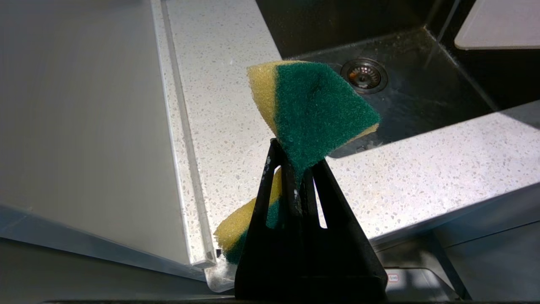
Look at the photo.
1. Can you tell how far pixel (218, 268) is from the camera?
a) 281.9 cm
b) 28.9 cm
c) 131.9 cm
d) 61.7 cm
b
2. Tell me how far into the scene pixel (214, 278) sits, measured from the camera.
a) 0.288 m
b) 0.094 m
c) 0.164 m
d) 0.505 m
a
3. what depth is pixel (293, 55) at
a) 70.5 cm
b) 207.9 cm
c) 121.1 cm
a
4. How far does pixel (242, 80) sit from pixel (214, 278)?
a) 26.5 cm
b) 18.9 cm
a
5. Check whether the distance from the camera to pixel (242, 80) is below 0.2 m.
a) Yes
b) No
b
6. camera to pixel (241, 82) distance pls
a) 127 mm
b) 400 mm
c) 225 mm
b
